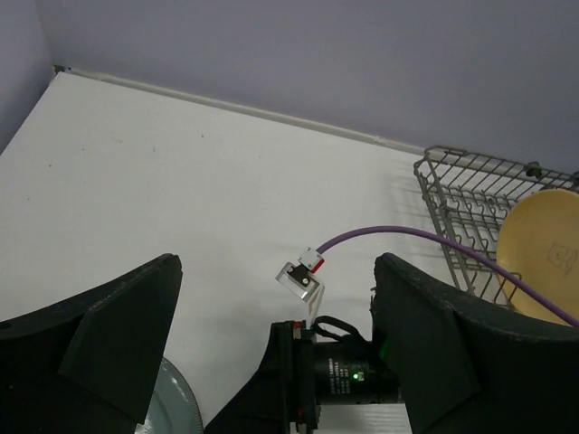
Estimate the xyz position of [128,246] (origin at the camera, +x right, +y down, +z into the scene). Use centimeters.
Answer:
(-20.3, 3.0, 43.9)

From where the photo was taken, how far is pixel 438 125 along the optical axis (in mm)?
733

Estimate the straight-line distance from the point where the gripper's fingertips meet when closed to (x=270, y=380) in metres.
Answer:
0.195

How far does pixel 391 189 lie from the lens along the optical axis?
652 mm

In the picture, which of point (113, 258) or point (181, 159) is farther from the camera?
point (181, 159)

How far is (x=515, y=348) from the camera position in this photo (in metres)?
0.059

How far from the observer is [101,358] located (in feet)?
0.294

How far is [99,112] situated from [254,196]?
284 millimetres

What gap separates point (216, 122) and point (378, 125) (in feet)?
1.088

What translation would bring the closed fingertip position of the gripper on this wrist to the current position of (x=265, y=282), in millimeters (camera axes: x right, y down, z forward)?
(-29, 63, 316)

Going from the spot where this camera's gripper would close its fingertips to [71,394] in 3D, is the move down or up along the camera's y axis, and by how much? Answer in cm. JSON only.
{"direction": "down", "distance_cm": 2.2}

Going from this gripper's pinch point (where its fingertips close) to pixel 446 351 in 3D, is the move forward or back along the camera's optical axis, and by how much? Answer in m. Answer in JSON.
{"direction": "back", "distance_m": 0.064}

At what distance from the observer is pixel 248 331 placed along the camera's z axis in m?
0.422

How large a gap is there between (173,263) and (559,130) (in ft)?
2.924

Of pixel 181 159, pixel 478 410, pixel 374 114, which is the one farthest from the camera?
pixel 374 114

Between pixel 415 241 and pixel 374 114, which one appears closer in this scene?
pixel 415 241

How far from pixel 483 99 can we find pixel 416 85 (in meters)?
0.142

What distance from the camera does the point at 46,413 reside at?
0.071 metres

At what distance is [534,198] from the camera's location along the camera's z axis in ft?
1.735

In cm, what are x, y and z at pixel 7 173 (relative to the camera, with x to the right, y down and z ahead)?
(-36.7, -6.3, 45.1)

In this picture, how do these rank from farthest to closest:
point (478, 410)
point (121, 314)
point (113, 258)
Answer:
point (113, 258) > point (121, 314) > point (478, 410)

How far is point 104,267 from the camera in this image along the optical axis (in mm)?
415

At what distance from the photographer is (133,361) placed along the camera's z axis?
0.107 meters

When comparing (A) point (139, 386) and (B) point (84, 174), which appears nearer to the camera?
(A) point (139, 386)

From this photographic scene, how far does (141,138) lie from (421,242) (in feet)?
1.584

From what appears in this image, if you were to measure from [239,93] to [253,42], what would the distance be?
10.2 cm

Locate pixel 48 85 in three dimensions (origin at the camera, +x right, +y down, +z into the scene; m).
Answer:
(-0.413, -0.232, 0.592)
